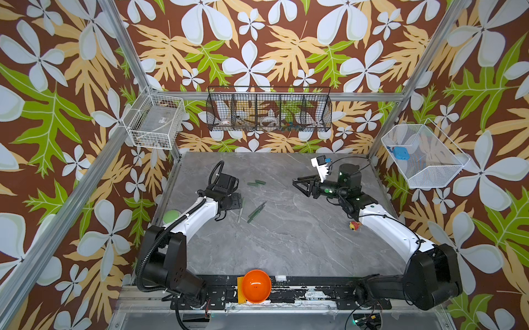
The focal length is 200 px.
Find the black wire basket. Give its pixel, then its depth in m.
(271, 109), 1.009 m
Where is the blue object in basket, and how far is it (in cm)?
(401, 153), 86.5 cm
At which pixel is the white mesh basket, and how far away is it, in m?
(433, 161), 0.796 m
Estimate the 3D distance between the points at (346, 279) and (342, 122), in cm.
76.3
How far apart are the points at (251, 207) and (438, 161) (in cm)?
79.8
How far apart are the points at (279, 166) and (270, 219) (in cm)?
34.1
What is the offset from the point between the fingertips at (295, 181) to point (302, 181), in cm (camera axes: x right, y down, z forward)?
1.5, 0.1, -5.3
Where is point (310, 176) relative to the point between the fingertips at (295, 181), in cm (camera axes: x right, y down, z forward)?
5.7, -1.7, -0.3
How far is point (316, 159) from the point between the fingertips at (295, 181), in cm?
12.2
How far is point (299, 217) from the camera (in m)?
0.976
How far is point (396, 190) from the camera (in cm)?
103.4
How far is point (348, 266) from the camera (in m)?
0.831
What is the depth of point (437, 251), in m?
0.455
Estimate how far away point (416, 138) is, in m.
0.886
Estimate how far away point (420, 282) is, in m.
0.422
